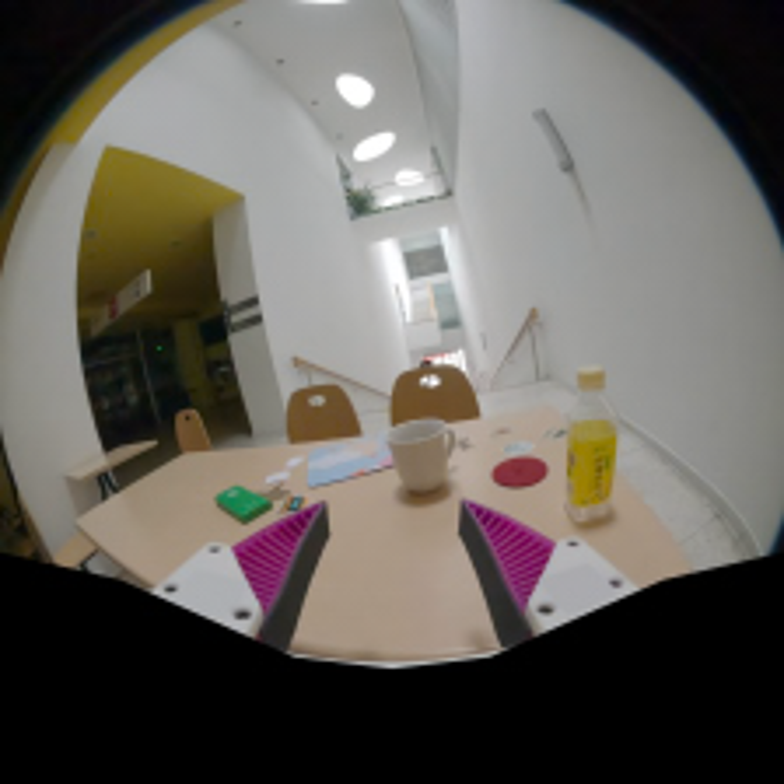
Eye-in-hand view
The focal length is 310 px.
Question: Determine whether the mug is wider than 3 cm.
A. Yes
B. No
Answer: A

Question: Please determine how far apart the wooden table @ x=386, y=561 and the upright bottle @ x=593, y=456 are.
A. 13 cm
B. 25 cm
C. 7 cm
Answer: B

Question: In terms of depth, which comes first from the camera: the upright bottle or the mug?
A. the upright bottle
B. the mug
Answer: A

